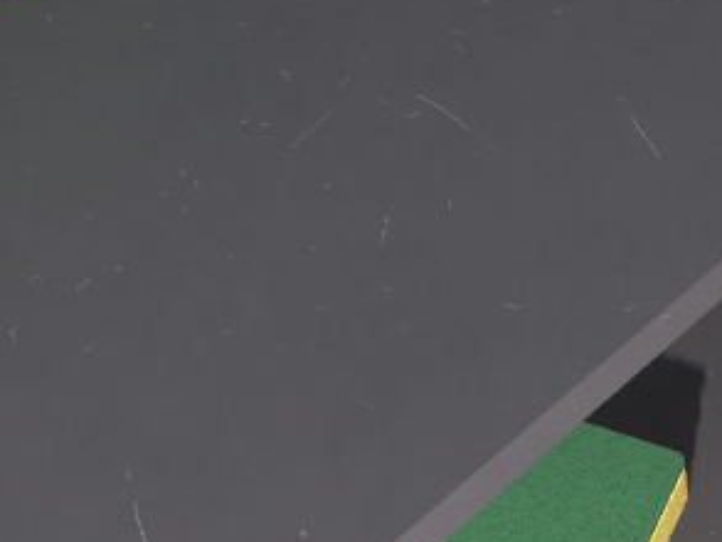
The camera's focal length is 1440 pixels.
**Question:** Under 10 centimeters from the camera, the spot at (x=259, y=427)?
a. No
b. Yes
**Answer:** a

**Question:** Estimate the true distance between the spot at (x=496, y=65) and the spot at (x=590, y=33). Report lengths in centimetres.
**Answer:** 2.2 centimeters

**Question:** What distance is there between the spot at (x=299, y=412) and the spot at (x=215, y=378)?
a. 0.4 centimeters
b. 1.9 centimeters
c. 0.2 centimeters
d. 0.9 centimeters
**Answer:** b

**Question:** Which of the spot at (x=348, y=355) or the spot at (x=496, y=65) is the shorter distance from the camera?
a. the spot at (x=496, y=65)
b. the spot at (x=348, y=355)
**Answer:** b

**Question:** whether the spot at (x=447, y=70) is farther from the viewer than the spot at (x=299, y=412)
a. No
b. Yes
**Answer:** b

